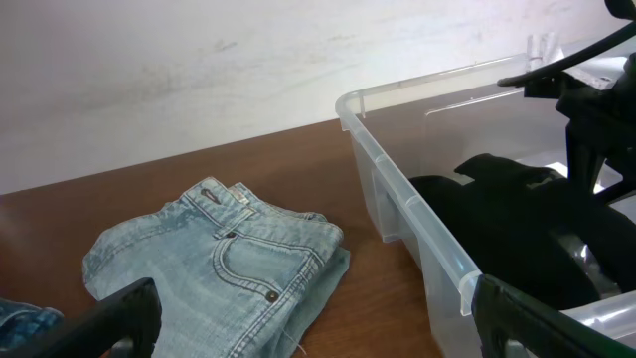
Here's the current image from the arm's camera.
the blue jeans seen at (243, 260) lateral side vs the fingertips - left
end effector approach offset of the container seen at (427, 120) - 28.3 cm
jaw tips to the blue jeans seen at (243, 260) forward along the approach axis - 16.6 cm
the black garment seen at (507, 214) separation from fingertips - 21.5 cm
